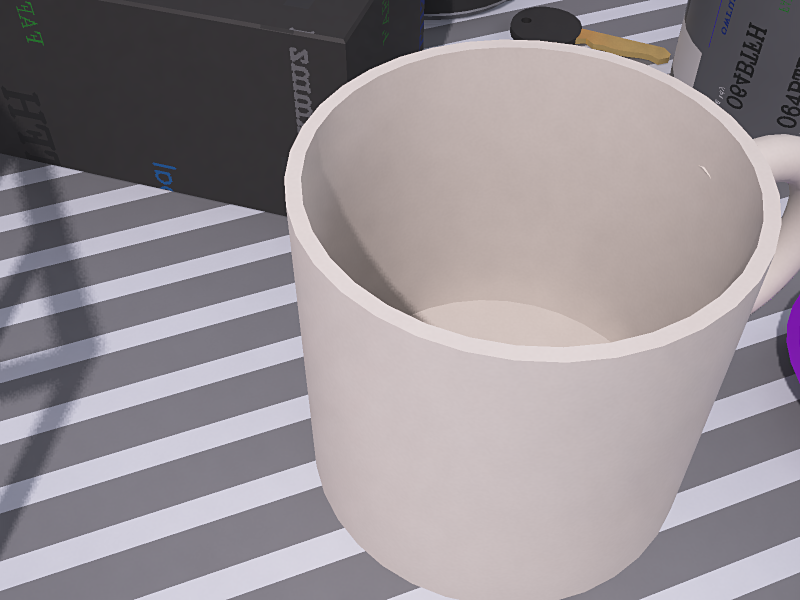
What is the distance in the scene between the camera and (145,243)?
11.00 inches

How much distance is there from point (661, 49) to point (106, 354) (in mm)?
224

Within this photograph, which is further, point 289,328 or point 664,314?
point 289,328

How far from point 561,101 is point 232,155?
107 mm

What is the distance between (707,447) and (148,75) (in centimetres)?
17.8

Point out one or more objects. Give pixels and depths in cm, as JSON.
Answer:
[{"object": "key", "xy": [573, 33], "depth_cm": 35.1}]

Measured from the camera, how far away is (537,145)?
218 millimetres

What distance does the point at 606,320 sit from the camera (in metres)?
0.245

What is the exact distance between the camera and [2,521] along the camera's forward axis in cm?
21.7

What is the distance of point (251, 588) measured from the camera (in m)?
0.206

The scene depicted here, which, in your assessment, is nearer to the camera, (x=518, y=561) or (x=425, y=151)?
(x=518, y=561)

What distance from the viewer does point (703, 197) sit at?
195 mm

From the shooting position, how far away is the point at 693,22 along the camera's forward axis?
0.298 meters

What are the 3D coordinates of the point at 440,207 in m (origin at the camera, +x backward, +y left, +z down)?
(-0.230, -0.010, -0.023)

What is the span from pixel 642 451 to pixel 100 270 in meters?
0.170

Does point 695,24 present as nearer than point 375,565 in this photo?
No

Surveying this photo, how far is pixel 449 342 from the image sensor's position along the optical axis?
0.475ft

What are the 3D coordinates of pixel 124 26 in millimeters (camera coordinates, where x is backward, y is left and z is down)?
(-253, 74, -73)
